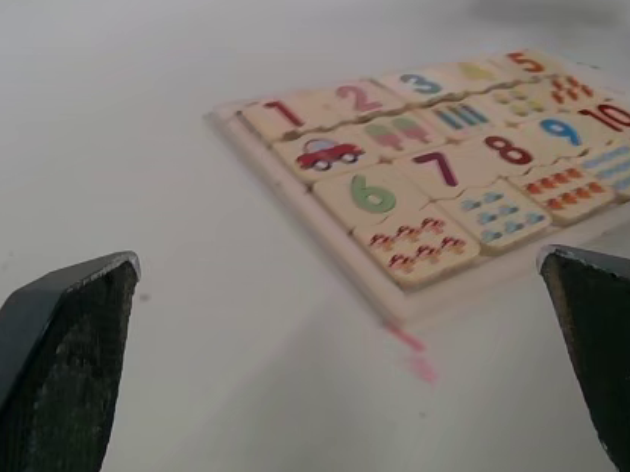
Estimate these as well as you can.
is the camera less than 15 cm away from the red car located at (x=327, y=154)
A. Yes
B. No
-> B
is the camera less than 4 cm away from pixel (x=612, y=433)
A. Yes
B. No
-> B
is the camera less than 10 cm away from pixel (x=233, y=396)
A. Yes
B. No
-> B
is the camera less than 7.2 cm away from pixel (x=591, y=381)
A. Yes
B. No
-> B
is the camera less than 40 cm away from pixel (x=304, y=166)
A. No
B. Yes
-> B
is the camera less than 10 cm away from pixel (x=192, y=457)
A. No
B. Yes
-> A
